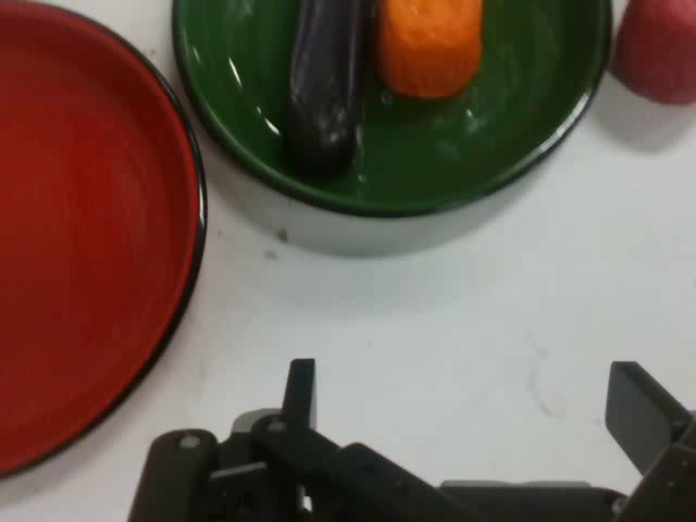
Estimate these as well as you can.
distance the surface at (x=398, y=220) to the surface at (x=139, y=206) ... 13.5 cm.
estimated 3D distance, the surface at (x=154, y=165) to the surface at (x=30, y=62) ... 8.8 cm.
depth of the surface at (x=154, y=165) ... 34.5 cm.
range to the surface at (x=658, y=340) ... 32.7 cm.
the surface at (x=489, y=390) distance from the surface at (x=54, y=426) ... 20.8 cm.
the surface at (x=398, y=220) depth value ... 34.3 cm.
